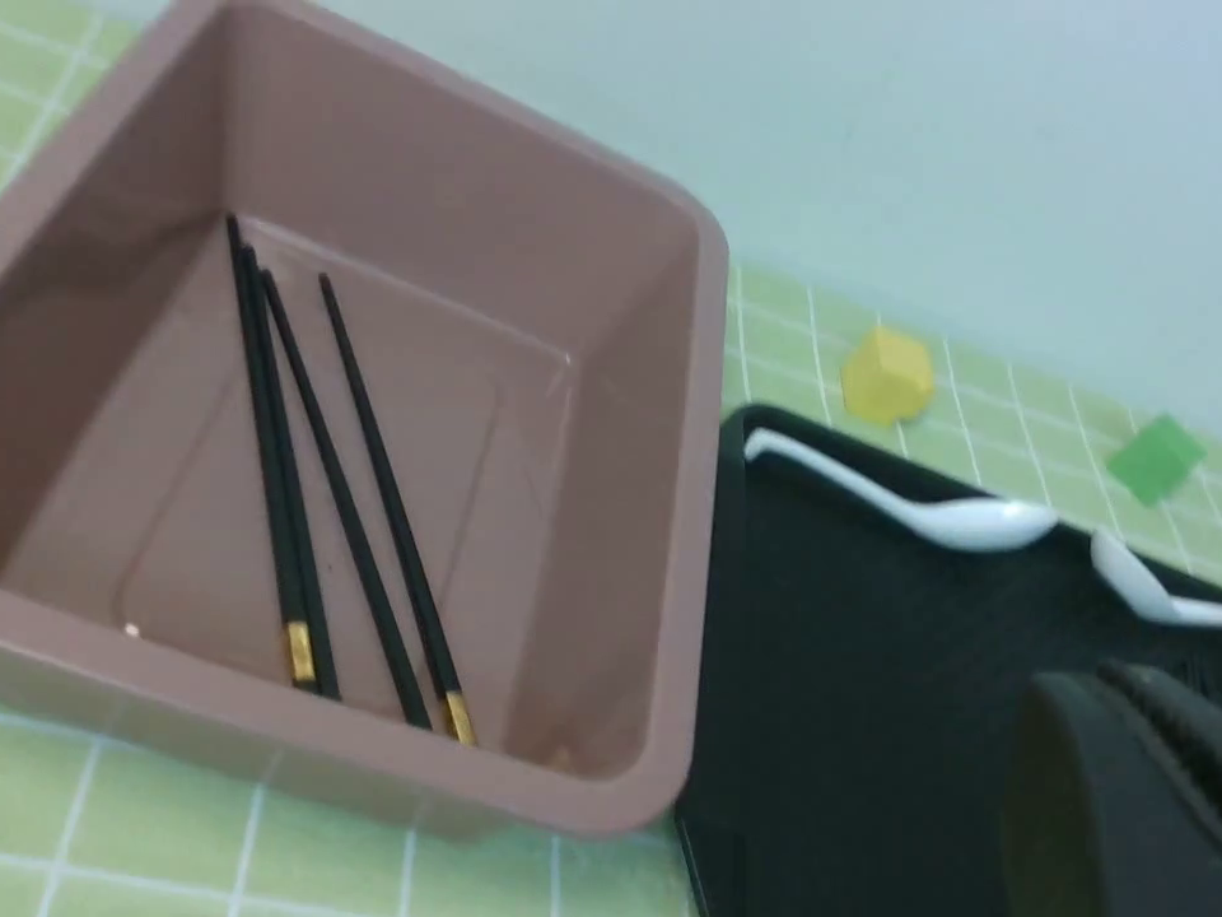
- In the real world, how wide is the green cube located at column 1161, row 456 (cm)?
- 4.6 centimetres
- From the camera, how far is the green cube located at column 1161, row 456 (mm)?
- 684 millimetres
